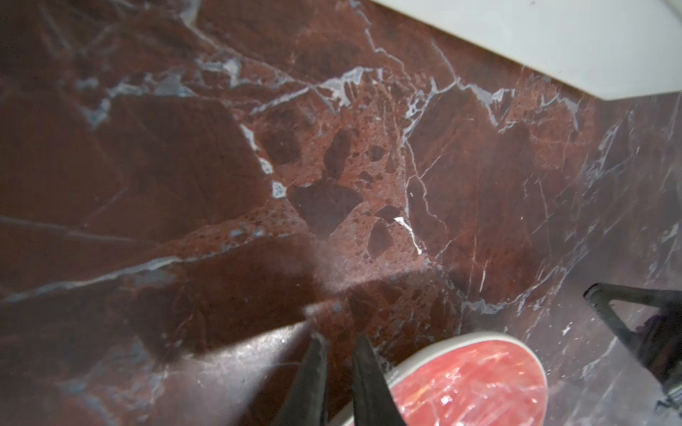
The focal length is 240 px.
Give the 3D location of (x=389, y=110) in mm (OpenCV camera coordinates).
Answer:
(22, -42, 106)

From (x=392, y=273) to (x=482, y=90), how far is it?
0.336 ft

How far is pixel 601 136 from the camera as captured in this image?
0.609 feet

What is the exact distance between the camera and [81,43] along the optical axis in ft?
0.211

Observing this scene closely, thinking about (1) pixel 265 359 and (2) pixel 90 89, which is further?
(1) pixel 265 359

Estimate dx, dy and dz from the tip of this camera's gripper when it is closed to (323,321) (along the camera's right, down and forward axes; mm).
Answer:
(-8, -3, 16)

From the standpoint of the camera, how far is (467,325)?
0.158 m

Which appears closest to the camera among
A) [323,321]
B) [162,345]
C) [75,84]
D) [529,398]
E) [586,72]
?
[75,84]

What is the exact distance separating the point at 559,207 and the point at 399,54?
169 millimetres

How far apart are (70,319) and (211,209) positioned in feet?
0.168

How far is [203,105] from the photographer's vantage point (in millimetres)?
78

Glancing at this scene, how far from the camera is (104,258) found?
7.5 cm

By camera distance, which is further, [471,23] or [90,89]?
[471,23]

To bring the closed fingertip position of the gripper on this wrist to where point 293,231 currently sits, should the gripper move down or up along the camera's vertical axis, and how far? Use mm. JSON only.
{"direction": "up", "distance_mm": 43}

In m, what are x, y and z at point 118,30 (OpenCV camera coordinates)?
(-0.062, -0.048, 0.067)

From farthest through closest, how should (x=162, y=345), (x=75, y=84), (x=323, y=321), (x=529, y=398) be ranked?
(x=529, y=398) → (x=323, y=321) → (x=162, y=345) → (x=75, y=84)

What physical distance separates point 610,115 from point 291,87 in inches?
9.87

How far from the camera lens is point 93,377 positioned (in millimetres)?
79

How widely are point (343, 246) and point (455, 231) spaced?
0.234 feet

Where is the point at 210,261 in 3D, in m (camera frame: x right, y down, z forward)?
(-0.047, 0.017, 0.087)

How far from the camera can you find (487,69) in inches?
4.92

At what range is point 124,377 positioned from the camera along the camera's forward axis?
83 mm

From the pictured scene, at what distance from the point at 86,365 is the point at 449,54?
182 mm

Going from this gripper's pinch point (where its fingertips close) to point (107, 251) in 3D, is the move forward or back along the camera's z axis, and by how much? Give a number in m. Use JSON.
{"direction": "back", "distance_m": 0.021}

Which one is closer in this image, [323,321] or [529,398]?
[323,321]

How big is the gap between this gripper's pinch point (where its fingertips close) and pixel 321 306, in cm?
1.9

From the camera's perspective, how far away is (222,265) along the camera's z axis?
0.089 m
